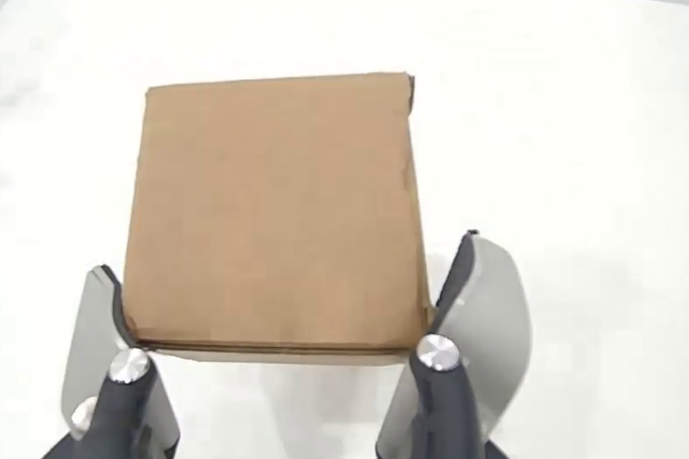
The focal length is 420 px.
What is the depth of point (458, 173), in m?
0.24
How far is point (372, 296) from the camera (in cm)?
9.6
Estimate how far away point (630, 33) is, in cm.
23.1
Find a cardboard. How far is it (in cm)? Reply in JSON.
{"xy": [275, 217], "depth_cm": 10.4}
